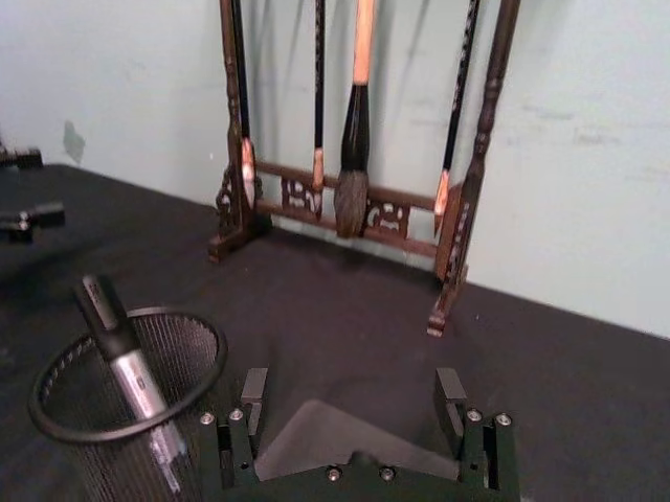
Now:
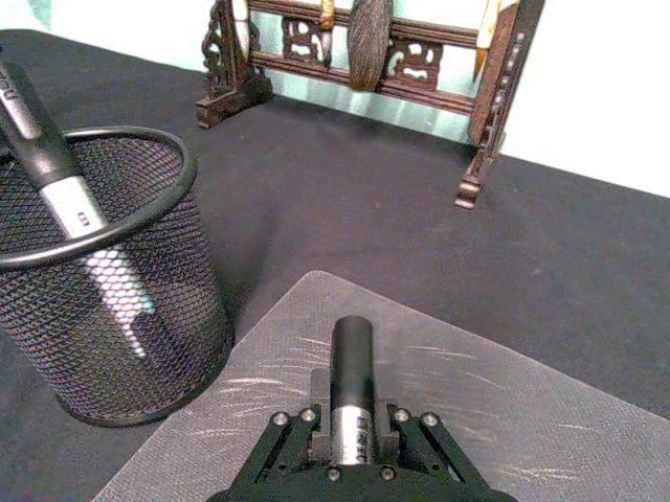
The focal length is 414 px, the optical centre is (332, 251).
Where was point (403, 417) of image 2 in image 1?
out of view
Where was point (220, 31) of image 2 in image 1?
[231, 187]
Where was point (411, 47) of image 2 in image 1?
[385, 206]
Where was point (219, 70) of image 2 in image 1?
[228, 216]
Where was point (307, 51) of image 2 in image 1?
[302, 204]
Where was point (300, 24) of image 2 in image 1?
[296, 184]
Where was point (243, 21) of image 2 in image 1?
[250, 181]
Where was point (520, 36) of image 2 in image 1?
[467, 205]
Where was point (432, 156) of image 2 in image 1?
[408, 285]
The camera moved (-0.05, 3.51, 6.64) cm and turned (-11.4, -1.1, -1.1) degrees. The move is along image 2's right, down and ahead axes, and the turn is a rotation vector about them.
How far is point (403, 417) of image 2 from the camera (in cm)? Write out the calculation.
In image 1: out of view, so can't triangulate
Depth by eye ≈ 13.6 cm
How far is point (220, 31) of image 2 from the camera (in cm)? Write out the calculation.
In image 1: (231, 187)
Lens distortion: small
Without the rotation = (231, 187) rotated by (11.4, 1.1, 1.1) degrees = (236, 97)
Disparity in y = 97 - 31 = 66 px
Pixels from centre = 97 - 251 = -154 px
Depth = (focal length × move down - pixels from centre × move ahead) / disparity = (414 × 3.51 - (-154) × 6.64) / 66 = (1453.14 - (-1022.56)) / 66 = 2475.7 / 66 = 37.5 cm
